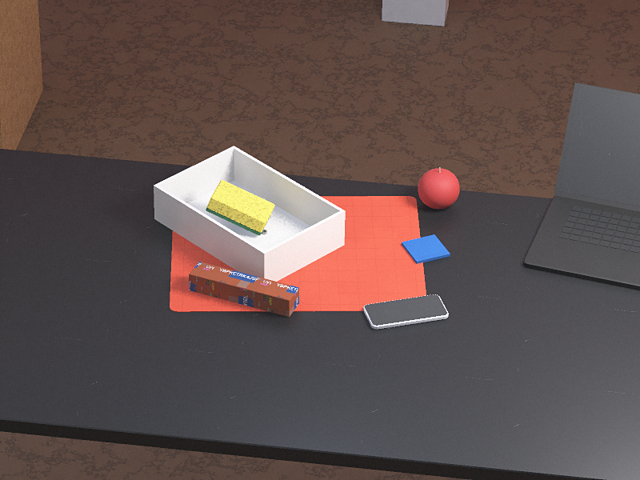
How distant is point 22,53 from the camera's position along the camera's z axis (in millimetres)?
6341

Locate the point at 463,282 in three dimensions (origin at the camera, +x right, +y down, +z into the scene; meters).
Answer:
(0.258, 0.076, 4.519)

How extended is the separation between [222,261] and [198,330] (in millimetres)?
212

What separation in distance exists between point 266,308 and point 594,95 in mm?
775

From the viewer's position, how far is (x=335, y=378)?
14.039ft

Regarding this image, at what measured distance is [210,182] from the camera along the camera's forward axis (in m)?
4.727

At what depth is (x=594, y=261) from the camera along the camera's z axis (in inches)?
179.43

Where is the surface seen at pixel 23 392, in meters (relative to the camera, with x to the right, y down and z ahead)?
(-0.500, 0.257, 4.236)

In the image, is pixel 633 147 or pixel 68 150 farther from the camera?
pixel 68 150

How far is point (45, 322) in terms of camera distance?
4.399 meters

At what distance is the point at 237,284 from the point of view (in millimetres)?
4438

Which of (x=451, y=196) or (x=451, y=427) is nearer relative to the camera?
(x=451, y=427)

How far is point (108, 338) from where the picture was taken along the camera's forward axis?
436.3 cm

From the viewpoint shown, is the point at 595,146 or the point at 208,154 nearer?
the point at 595,146

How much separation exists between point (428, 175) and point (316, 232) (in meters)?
0.279

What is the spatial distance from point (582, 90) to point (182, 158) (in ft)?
6.051

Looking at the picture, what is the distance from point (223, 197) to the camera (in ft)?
15.122
